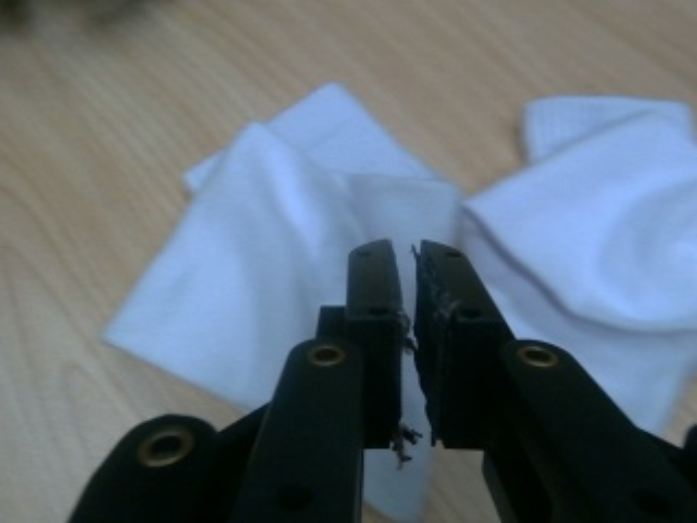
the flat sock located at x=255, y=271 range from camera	148 millimeters.
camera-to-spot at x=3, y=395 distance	135 millimeters.
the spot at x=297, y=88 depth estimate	195 millimeters.
